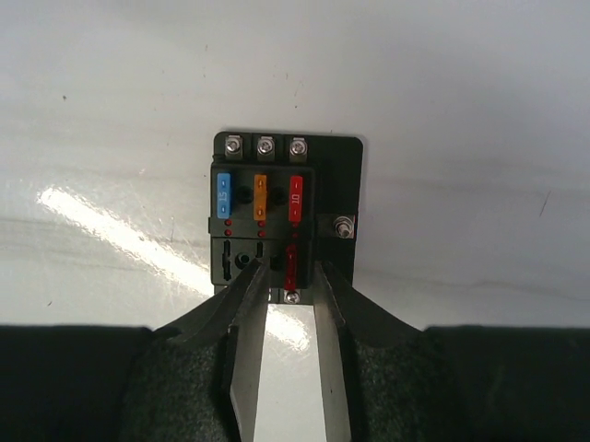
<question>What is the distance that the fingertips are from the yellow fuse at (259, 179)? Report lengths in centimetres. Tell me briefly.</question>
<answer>Approximately 4.0 cm.</answer>
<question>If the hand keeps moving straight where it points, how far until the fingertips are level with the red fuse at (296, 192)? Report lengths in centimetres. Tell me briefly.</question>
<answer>Around 3.1 cm forward.</answer>
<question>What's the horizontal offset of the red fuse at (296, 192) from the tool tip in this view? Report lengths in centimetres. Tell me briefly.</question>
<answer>It comes to 0.5 cm to the right.</answer>
